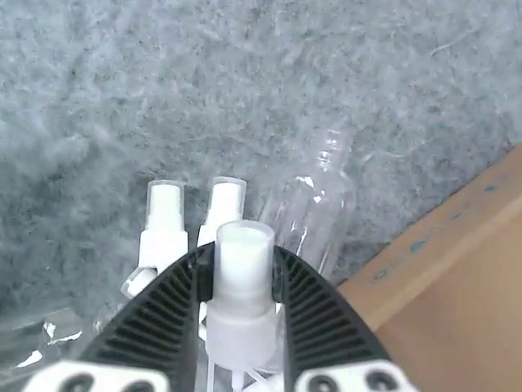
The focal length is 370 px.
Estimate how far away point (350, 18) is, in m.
0.213
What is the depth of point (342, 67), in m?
0.209
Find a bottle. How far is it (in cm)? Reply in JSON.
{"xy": [308, 211], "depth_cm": 20.4}
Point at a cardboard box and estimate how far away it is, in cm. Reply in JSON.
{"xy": [439, 296], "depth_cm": 21.7}
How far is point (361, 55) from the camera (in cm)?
21.1
